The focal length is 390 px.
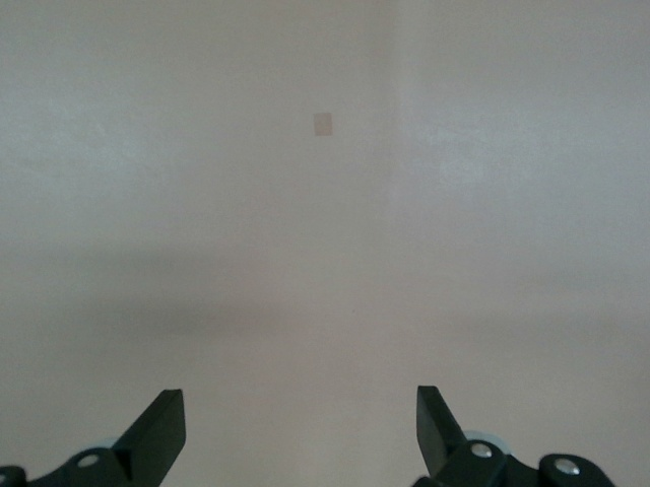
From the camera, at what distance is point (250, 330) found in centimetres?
55.2

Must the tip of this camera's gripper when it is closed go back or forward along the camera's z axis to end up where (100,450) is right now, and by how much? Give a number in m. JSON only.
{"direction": "back", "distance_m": 0.057}

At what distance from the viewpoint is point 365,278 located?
1.791 feet

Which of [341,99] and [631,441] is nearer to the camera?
[341,99]

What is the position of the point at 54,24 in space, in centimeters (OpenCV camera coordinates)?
(-33.6, -27.4, 48.1)

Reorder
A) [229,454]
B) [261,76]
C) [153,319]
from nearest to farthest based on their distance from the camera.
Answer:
[261,76], [153,319], [229,454]

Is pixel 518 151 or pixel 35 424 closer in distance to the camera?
pixel 518 151

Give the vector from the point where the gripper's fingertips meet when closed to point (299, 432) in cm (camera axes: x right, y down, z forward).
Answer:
(-3.3, 21.2, 41.6)

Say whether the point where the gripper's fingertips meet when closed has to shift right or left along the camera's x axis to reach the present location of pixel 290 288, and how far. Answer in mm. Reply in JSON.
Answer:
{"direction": "left", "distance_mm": 41}

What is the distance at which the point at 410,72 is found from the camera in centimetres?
50.4

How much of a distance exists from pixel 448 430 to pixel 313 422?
0.508 meters

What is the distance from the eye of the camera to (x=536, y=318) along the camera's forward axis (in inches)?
22.20

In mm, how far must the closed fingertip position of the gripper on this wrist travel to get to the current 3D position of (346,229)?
382

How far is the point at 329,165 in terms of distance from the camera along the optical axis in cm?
52.0

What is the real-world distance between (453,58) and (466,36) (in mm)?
32

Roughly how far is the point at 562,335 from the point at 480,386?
0.456ft

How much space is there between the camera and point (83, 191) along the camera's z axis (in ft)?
1.684

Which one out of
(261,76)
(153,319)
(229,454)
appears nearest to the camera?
(261,76)

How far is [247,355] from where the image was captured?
0.558m

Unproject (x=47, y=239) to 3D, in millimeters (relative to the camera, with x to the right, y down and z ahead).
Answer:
(-376, -11, 522)

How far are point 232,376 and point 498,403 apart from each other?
1.295 ft

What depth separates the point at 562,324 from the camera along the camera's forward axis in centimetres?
56.7

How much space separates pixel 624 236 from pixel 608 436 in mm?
310

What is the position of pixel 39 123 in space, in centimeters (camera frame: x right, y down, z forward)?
(-36.9, -15.9, 49.8)

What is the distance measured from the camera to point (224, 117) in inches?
19.88

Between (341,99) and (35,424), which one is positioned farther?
(35,424)

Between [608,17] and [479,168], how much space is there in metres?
0.246
